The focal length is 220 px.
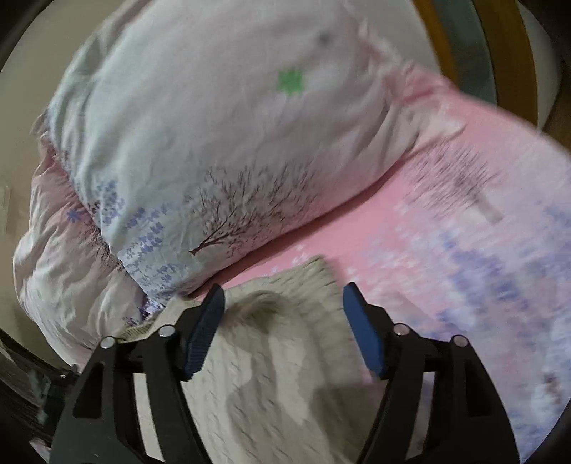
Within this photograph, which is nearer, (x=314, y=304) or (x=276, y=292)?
(x=314, y=304)

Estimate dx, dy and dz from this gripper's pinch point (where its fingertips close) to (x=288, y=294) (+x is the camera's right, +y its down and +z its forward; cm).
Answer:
(0.2, 1.1, 3.7)

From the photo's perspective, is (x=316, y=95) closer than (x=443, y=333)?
No

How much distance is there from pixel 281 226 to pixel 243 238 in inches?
1.42

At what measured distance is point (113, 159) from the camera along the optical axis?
0.15 meters

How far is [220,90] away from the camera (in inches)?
5.09

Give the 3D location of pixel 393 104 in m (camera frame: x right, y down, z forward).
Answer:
(0.114, -0.136, 0.180)

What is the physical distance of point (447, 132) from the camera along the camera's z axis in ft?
0.60

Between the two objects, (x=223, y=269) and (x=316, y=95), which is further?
(x=223, y=269)

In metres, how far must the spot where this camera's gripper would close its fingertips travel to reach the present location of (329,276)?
0.04

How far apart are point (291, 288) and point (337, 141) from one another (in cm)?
12.1

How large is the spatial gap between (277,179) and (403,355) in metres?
0.14

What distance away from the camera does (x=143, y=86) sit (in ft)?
0.40

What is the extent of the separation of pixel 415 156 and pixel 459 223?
9.8 centimetres

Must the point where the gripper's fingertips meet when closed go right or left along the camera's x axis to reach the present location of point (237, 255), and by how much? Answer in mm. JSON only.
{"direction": "left", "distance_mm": 48}

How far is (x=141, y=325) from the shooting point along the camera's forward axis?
260 millimetres

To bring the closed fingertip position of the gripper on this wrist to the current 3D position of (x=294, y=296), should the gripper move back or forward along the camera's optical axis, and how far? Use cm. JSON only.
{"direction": "forward", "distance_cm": 3.2}

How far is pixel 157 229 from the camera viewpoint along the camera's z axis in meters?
0.18

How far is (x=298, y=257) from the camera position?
0.685 ft

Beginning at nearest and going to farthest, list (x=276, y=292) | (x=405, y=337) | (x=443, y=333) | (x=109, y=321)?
(x=405, y=337), (x=443, y=333), (x=276, y=292), (x=109, y=321)

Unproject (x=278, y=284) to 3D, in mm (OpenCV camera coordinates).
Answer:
(-5, 42, 179)

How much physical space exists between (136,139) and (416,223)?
0.25m

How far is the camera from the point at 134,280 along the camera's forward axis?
27.5 centimetres

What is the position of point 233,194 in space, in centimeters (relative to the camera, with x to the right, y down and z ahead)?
(-4.0, -3.1, 17.0)

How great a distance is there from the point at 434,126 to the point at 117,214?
37.3 cm

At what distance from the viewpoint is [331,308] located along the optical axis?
0.471 ft

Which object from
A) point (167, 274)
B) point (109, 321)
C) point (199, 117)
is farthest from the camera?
point (109, 321)
